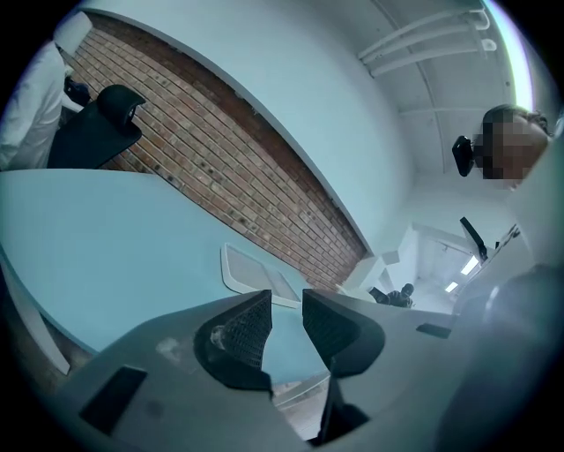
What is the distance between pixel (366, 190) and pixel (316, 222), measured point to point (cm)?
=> around 58.0 centimeters
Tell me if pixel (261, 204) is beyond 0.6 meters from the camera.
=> yes
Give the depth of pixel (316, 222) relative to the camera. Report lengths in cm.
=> around 114.1 centimeters
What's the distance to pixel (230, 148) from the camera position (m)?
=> around 0.714 meters
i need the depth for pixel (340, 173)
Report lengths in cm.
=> around 94.0 centimeters
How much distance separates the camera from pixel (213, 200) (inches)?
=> around 29.9 inches
